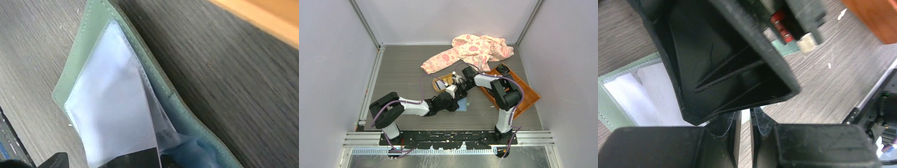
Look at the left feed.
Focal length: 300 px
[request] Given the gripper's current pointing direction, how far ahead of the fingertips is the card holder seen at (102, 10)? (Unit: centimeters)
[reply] 4.7 cm.
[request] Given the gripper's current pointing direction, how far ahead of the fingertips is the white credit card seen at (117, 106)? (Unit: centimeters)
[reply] 1.8 cm.
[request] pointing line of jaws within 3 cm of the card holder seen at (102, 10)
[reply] No.
